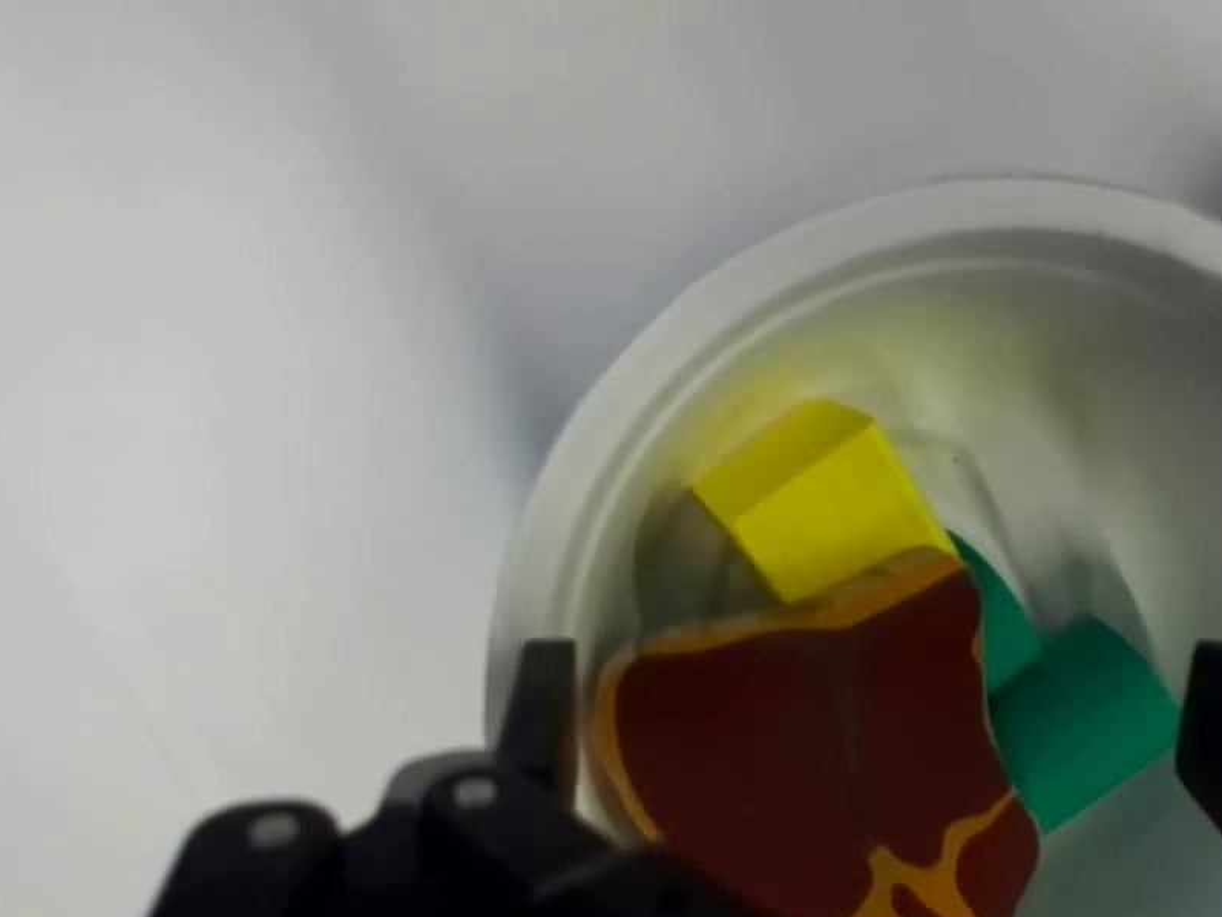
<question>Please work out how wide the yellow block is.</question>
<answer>3.0 centimetres</answer>
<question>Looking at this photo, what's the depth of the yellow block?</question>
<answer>19.3 centimetres</answer>
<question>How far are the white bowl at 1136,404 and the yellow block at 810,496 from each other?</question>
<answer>6.1 centimetres</answer>
